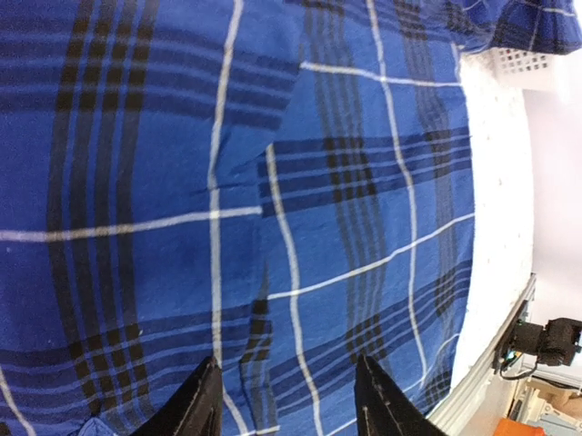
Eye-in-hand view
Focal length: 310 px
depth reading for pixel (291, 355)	16.0 centimeters
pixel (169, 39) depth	10.6 centimeters
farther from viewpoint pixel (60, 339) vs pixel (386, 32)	pixel (386, 32)
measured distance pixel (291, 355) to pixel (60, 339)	11.7 centimeters
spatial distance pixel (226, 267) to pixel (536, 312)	85.9 centimeters
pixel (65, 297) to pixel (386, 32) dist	26.3 centimeters
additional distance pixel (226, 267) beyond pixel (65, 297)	4.1 centimeters
